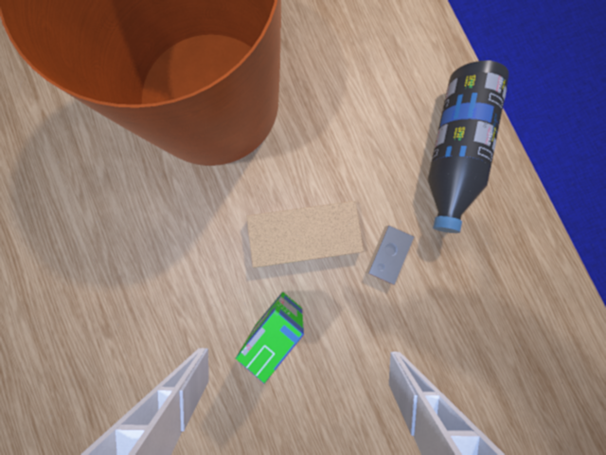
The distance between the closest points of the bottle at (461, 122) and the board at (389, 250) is 2.3 centimeters.
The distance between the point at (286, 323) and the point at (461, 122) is 29.5 centimeters.
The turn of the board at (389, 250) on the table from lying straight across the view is 66°.
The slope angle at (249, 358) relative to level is 0°.
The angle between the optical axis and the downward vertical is 5°.
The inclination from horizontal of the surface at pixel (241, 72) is 88°.
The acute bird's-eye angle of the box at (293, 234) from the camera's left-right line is 8°.
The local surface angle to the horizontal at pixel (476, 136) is 7°.
